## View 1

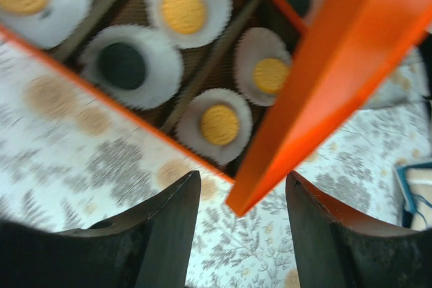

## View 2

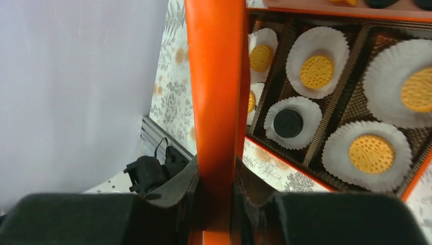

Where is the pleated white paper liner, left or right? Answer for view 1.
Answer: left
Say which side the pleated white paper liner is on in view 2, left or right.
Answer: right
